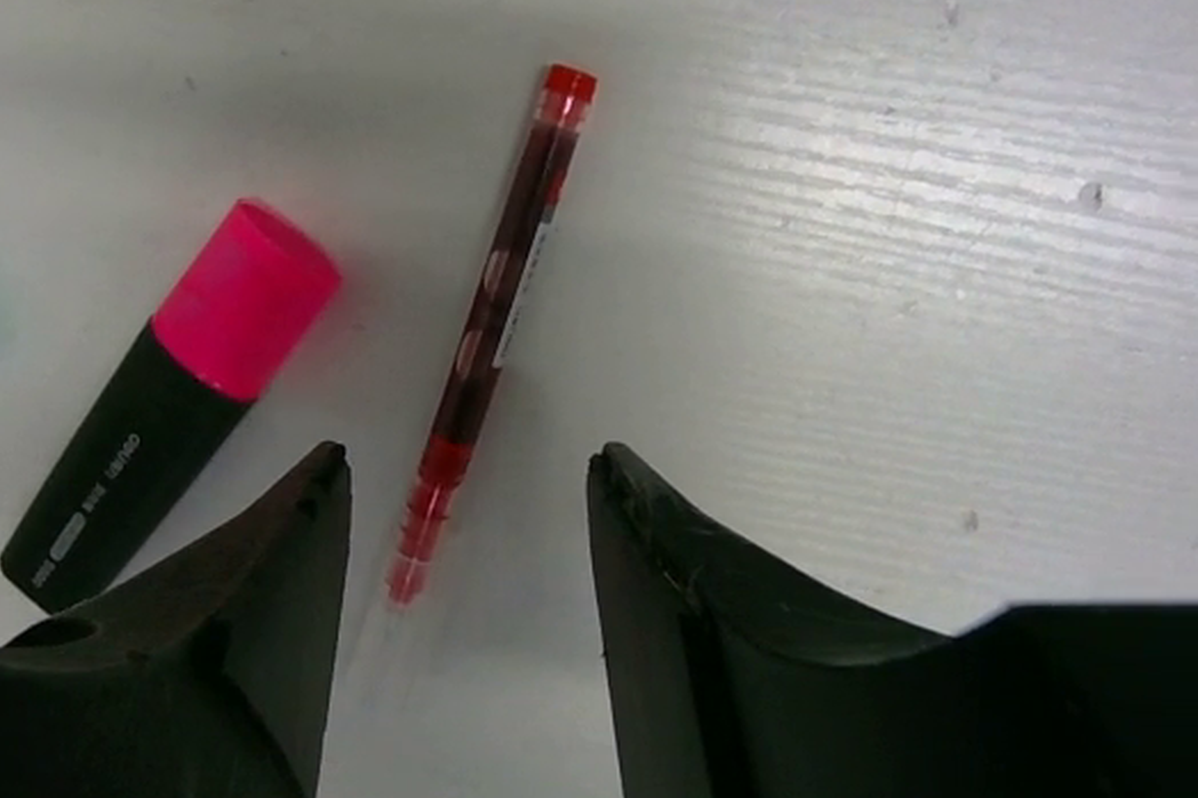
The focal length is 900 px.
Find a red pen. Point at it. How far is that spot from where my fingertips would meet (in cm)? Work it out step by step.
Where the fingertips would meet: at (465, 463), depth ≈ 14.9 cm
Red pen: at (570, 88), depth ≈ 16.6 cm
Ahead = object depth - fingertip depth = 16.6 - 14.9 = 1.7 cm
Right of the fingertips ≈ 1.9 cm
Down from the fingertips ≈ -6.6 cm
Total distance = √(ahead² + right² + down²) = √(1.7² + 1.9² + (-6.6)²) = 7.1 cm
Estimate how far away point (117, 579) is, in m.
0.206
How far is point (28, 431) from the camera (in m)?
0.205
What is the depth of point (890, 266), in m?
0.166
